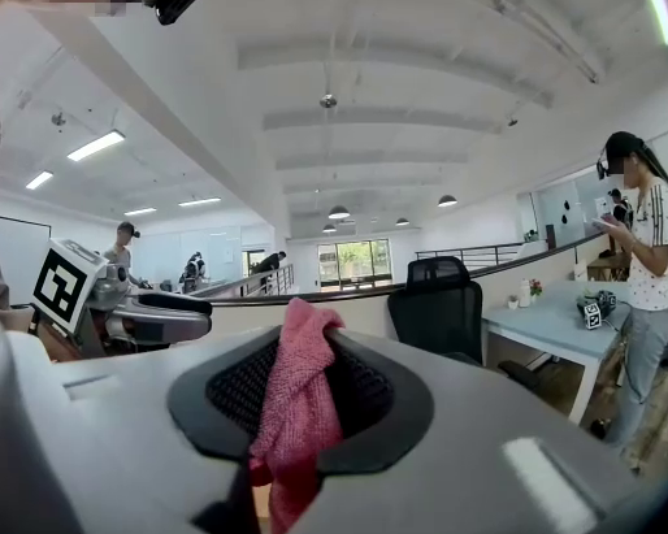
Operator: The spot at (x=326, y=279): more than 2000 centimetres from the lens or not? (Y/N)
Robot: N.
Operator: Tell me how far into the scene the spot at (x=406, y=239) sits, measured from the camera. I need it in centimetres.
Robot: About 680.8 centimetres.
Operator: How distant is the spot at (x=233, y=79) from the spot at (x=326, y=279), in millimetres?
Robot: About 5942 millimetres.
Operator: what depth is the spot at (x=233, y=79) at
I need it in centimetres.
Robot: About 145.9 centimetres.
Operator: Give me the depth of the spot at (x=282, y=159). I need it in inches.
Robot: About 158.2 inches.
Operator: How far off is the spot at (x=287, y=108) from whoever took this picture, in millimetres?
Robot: About 2527 millimetres.
